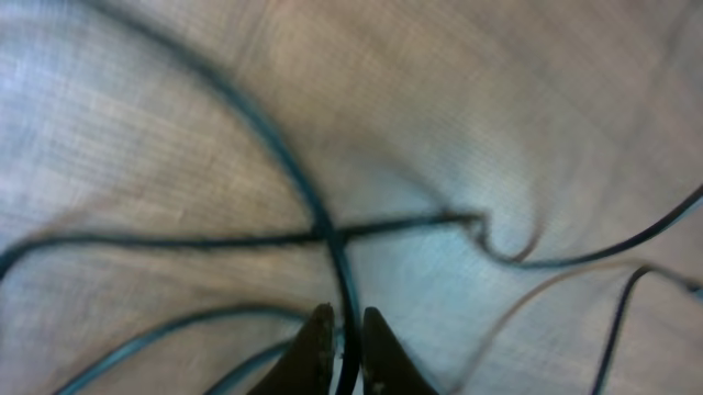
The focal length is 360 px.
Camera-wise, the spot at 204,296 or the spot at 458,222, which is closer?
The spot at 204,296
